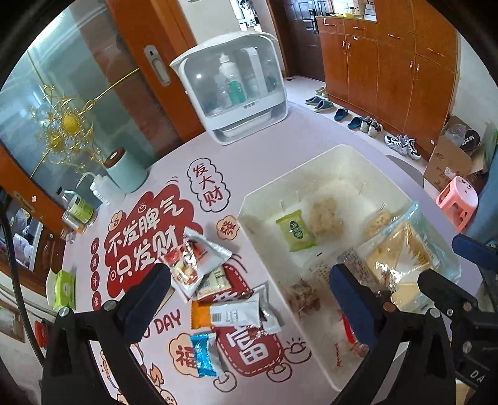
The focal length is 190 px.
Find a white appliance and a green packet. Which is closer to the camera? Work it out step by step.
White appliance: pixel (230, 76), depth ≈ 39.6 cm
Green packet: pixel (298, 236), depth ≈ 30.3 cm
Depths: 30.3 < 39.6
Closer: green packet
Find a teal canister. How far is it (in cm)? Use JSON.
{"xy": [125, 170], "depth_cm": 47.9}
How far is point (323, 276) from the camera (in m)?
0.232
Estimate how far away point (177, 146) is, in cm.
63.6
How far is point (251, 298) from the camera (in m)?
0.256
